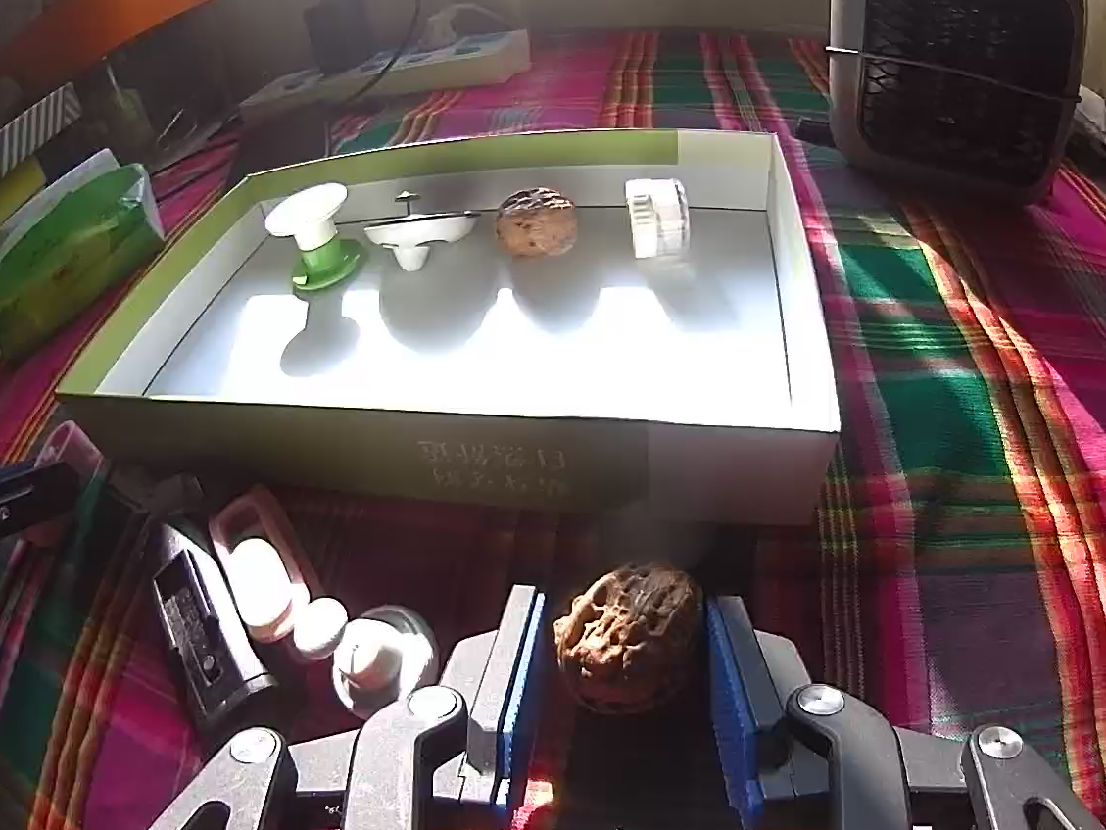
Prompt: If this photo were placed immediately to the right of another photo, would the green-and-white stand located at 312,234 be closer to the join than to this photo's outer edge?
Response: Yes

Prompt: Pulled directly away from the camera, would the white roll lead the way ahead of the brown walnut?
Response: Yes

